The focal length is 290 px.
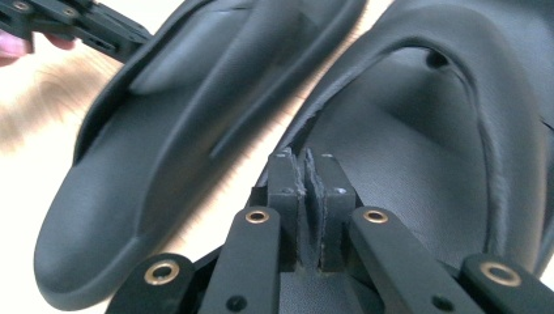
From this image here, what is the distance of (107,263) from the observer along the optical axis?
0.517 ft

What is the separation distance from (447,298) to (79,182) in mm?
203

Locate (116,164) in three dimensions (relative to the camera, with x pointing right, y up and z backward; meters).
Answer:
(-0.098, -0.005, -0.174)

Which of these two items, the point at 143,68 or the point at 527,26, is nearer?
the point at 527,26

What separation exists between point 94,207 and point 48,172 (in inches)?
4.42

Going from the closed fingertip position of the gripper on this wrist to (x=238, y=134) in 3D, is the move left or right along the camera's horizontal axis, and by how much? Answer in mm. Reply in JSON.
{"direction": "left", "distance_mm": 30}

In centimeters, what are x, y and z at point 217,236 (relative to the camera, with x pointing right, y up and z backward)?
(-3.5, -4.7, -16.8)

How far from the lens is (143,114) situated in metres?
0.18

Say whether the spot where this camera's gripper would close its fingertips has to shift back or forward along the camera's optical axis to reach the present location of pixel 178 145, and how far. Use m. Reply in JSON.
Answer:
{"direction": "forward", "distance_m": 0.027}

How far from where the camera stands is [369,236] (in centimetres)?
6.2

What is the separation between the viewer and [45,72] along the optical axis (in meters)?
0.30

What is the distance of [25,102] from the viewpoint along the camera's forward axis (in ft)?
0.95

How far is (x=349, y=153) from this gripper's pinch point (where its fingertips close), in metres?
0.04

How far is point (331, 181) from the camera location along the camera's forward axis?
0.08 metres

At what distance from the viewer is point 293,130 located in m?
0.15

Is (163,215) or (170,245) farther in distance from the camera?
(170,245)

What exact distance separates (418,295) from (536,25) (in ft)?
0.55

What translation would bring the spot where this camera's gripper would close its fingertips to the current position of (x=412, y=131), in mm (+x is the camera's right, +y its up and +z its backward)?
(52, 18, -15)

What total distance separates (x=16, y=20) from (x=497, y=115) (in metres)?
0.24

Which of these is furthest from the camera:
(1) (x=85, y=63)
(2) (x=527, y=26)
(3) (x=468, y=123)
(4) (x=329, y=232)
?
(1) (x=85, y=63)

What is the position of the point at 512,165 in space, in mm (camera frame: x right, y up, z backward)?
(70, -3, -84)

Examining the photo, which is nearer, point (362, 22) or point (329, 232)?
point (329, 232)

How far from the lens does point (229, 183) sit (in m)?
0.18

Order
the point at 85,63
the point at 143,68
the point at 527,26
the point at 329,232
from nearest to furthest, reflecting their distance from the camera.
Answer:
1. the point at 329,232
2. the point at 527,26
3. the point at 143,68
4. the point at 85,63

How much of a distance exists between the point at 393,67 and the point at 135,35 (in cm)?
17.9

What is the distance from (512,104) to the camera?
0.09 metres

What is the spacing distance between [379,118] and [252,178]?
8.0 cm
